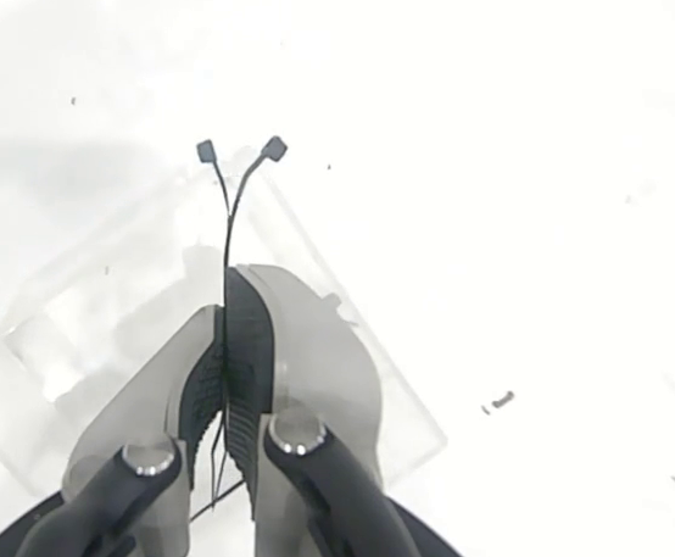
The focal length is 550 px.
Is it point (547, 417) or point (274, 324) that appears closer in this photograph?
point (274, 324)

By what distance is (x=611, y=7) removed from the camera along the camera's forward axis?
0.629ft

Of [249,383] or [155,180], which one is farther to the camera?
[155,180]

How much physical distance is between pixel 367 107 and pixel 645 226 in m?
0.102

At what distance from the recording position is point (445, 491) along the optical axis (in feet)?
0.641

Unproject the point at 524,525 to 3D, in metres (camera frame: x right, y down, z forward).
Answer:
(0.063, 0.088, 0.206)

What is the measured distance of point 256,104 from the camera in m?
0.161

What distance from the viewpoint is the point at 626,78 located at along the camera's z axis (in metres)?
0.196

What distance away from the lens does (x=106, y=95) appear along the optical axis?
0.483 feet

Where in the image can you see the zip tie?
(275, 150)

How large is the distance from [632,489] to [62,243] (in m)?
0.213

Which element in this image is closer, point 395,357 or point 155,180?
point 155,180

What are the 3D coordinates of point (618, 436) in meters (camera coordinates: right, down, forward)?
(0.094, 0.056, 0.213)

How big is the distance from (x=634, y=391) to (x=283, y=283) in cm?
15.3

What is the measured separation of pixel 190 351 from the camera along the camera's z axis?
103 millimetres

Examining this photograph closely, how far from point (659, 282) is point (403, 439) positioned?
0.330 feet

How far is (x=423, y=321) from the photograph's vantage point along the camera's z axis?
18.5 centimetres

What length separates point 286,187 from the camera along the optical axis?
0.166 metres
